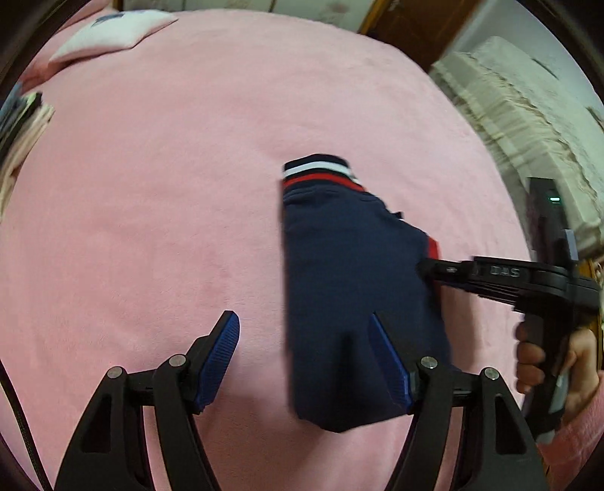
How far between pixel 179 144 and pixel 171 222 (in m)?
0.113

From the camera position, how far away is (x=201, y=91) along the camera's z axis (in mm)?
282

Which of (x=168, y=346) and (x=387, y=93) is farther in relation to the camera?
(x=387, y=93)

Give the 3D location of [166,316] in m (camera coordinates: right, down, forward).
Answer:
(-0.111, 0.050, 0.164)

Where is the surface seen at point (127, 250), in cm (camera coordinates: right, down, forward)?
(-16.1, -0.5, 17.2)

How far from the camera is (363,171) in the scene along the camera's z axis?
287 mm

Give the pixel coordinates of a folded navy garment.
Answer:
(355, 287)

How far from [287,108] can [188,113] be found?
149 millimetres

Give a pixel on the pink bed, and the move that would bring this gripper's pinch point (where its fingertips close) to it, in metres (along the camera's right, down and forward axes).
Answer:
(170,189), offset (-0.134, -0.103, 0.075)

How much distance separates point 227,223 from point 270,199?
2.05 inches

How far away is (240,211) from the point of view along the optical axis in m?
0.217

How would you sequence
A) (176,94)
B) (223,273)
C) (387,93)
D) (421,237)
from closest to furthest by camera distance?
1. (223,273)
2. (421,237)
3. (176,94)
4. (387,93)

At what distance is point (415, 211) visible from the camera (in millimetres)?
287

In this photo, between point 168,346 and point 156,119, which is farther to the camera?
point 156,119

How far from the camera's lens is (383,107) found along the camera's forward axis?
39.3 centimetres

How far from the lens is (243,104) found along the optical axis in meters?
0.286

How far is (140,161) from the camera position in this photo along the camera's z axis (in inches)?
8.22

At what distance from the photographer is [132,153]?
0.690ft

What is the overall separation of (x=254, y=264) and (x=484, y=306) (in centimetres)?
32.7
